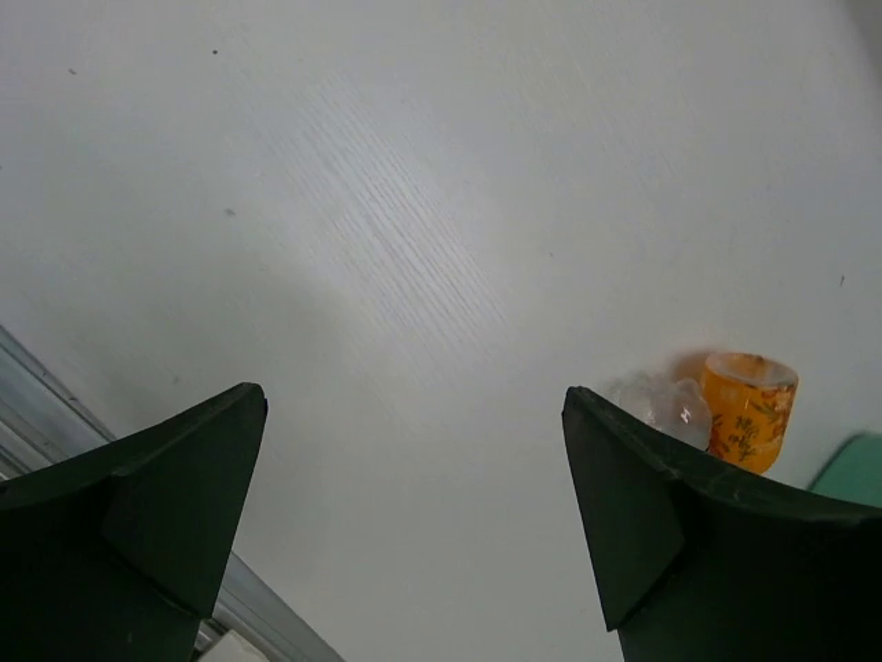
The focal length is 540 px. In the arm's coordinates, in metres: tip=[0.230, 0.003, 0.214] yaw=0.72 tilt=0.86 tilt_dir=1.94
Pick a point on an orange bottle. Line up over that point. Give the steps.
Orange bottle: pixel (749, 407)
Spot straight below the gripper: (305, 335)
Offset right in the picture ≈ 0.298 m
Offset up in the picture ≈ -0.056 m
Picture right, in the arm's axes = (cos(yaw), sin(yaw)) = (cos(0.72), sin(0.72)) = (0.752, 0.659)
Picture up, in the arm's axes = (-sin(yaw), cos(yaw)) = (-0.659, 0.752)
Move = offset right * picture right + offset up * picture up = 0.298 * (0.752, 0.659) + (-0.056) * (-0.659, 0.752) = (0.261, 0.154) m
New position = tip + move = (0.230, 0.003) + (0.261, 0.154) = (0.491, 0.157) m
Length of the move = sqrt(0.261^2 + 0.154^2) = 0.303 m
Lined up to begin with (within 0.02 m)? 0.303 >= 0.02, so no
